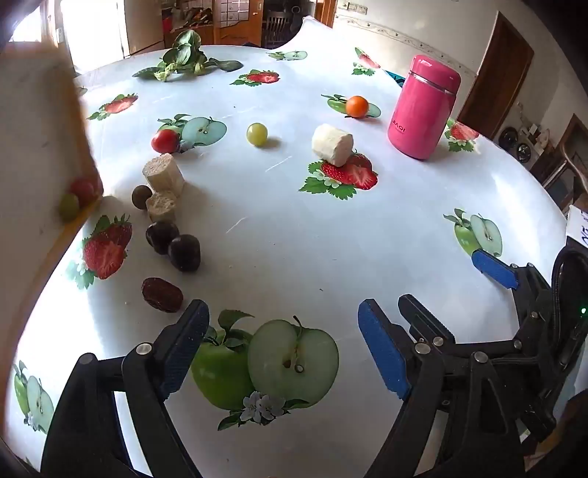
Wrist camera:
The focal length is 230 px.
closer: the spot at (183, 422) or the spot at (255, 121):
the spot at (183, 422)
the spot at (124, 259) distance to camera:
16.0 cm
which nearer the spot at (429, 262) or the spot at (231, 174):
the spot at (429, 262)
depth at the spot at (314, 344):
13.2 cm
